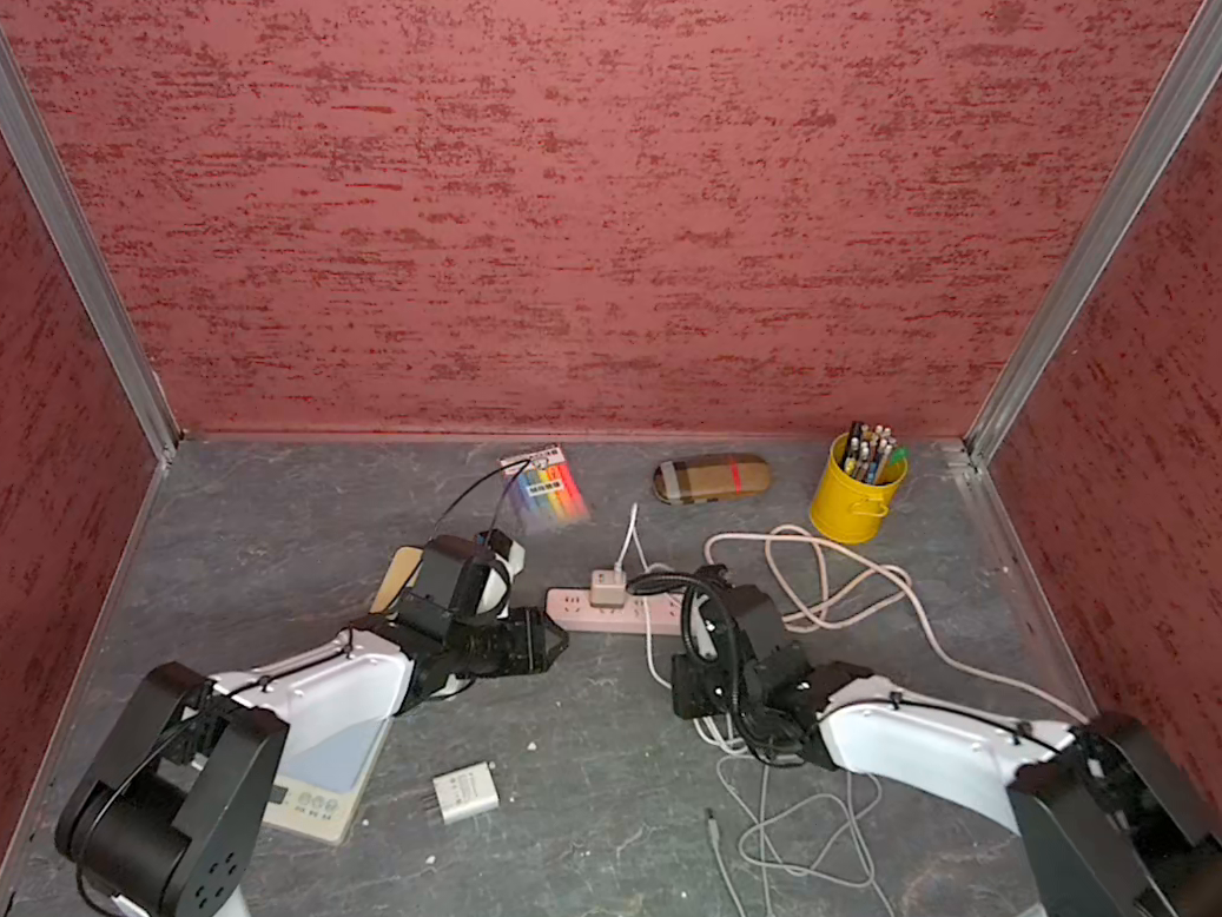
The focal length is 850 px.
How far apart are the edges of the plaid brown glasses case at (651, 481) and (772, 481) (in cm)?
16.6
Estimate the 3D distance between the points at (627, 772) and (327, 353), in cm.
66.8
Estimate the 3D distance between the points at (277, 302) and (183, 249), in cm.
12.3
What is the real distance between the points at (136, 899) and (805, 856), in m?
0.65
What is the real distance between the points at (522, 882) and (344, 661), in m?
0.37
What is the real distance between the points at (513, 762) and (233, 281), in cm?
67.4
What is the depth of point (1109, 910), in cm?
45.2
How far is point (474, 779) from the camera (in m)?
0.89
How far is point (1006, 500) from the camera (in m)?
1.23
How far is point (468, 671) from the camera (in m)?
0.81
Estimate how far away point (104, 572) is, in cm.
111.2
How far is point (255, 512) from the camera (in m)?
1.15
